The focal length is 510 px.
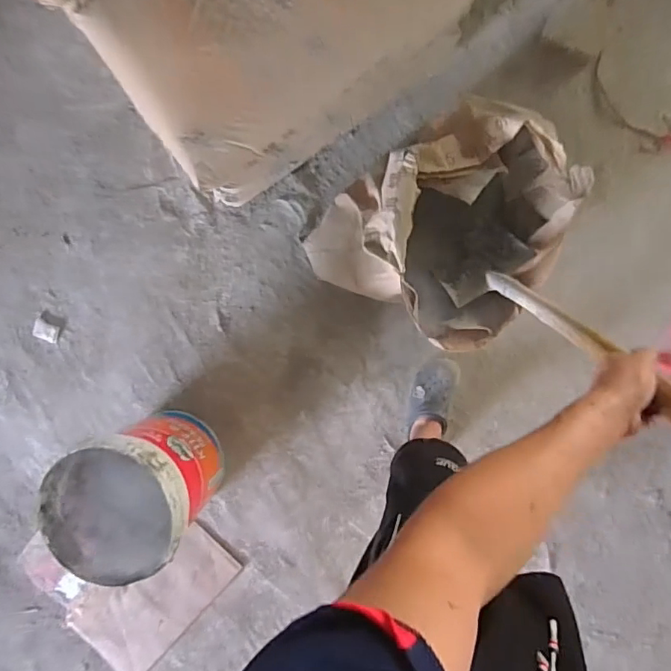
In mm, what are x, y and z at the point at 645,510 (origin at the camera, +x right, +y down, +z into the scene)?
(762, 430, 1244)

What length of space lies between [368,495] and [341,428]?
18.6 centimetres

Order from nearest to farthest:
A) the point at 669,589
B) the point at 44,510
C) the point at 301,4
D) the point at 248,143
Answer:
the point at 301,4 → the point at 248,143 → the point at 44,510 → the point at 669,589

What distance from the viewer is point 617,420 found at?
486 millimetres

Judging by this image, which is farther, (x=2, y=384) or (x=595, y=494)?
(x=2, y=384)

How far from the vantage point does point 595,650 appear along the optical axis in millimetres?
1294

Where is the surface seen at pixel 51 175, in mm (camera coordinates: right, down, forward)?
(-752, -424, 1356)

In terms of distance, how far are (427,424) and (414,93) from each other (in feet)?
2.54

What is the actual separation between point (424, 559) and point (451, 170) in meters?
0.79

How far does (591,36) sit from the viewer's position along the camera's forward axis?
1121 millimetres

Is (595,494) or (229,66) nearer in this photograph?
(229,66)

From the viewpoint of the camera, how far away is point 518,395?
1.26 metres

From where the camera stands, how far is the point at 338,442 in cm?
133.7

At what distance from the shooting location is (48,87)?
1283 millimetres

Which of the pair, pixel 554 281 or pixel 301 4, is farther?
pixel 554 281

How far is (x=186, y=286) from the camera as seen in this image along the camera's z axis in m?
1.35

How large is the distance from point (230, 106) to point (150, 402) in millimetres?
829

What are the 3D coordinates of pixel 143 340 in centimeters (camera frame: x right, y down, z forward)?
(-51.3, 1.3, 137.2)

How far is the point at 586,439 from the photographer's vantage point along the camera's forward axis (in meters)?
0.47

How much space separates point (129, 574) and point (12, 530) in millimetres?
668

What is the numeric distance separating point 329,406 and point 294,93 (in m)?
0.75

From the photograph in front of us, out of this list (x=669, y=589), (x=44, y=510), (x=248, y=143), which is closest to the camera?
(x=248, y=143)

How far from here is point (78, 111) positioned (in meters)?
1.30
